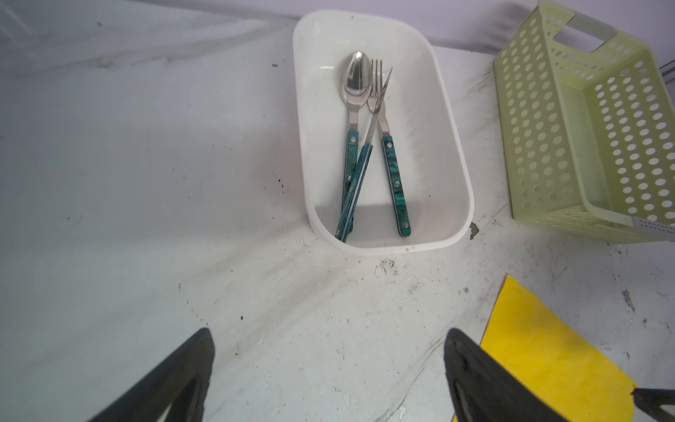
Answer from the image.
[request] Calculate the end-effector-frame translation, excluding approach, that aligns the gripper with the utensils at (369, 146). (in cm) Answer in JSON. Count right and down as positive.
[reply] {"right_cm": 4.7, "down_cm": -2.5}
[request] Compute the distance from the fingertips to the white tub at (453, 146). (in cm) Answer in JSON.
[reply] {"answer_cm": 23.8}
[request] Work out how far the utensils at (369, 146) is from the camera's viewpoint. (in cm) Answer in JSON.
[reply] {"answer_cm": 27.3}
